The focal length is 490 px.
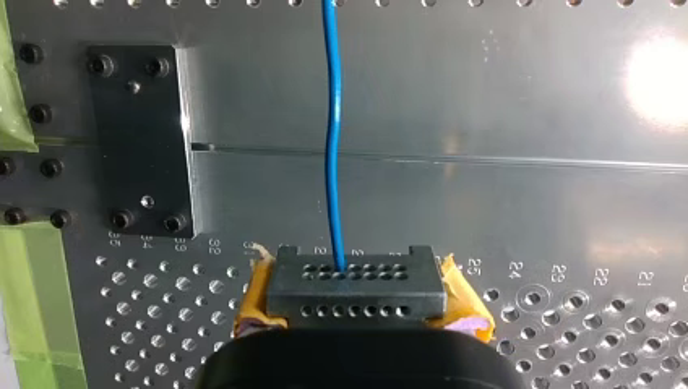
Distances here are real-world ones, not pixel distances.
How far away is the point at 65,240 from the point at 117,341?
6.9 centimetres

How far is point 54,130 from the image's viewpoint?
26.5 cm

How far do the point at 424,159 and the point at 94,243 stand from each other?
0.635ft

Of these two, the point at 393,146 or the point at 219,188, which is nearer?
the point at 393,146

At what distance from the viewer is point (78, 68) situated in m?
0.251

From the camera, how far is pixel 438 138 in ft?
0.759

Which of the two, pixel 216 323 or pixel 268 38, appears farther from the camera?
pixel 216 323

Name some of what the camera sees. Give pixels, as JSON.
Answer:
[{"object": "cable", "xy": [331, 122]}]

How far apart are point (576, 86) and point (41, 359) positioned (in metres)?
0.349

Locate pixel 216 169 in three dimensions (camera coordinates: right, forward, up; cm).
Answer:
(-6.8, 25.6, 2.0)

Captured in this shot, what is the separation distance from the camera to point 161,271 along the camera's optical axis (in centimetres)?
28.1

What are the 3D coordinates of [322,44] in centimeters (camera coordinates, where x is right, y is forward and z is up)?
(-1.1, 22.7, 7.6)

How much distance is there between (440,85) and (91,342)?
0.259m

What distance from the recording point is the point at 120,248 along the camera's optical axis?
0.281 m

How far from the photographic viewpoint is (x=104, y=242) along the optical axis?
0.923 ft

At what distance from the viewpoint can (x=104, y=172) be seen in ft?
0.867

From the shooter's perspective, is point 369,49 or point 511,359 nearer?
point 369,49

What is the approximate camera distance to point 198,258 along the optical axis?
27.4cm
